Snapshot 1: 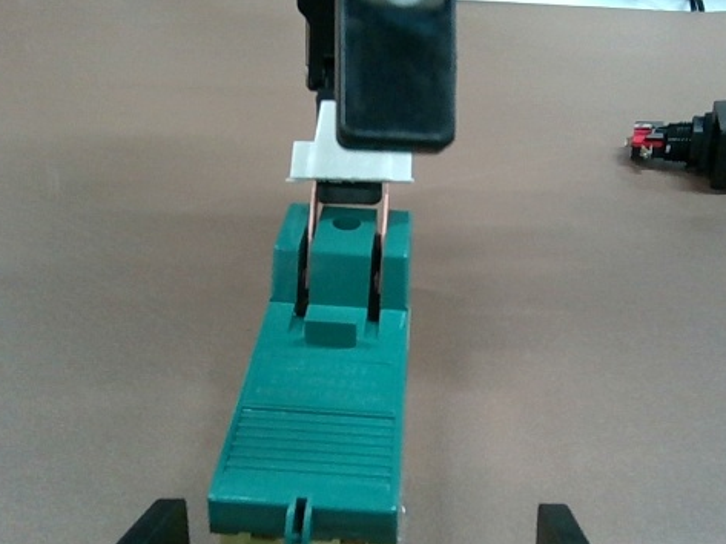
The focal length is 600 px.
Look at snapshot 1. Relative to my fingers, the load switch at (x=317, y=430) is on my left.
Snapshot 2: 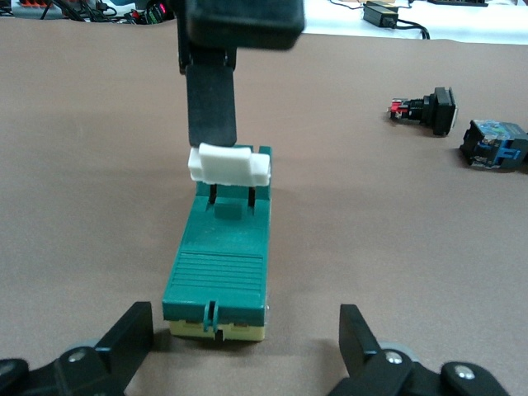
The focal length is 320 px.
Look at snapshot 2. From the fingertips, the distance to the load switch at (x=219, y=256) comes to 41 mm.
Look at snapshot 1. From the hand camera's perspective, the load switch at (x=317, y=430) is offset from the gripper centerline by 35 mm up.
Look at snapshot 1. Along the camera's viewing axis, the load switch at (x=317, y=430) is 147 mm out.
